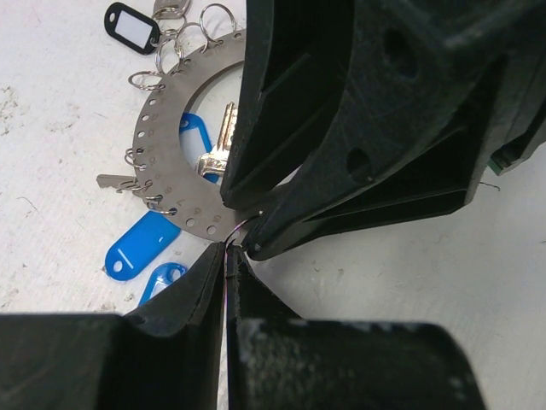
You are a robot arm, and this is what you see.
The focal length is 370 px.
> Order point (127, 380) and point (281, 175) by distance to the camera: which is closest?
Point (127, 380)
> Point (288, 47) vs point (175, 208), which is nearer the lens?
Point (288, 47)
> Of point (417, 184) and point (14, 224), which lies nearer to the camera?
Point (417, 184)
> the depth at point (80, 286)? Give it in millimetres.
188mm
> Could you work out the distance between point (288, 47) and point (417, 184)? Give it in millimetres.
55mm
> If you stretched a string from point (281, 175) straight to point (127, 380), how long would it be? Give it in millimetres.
123mm
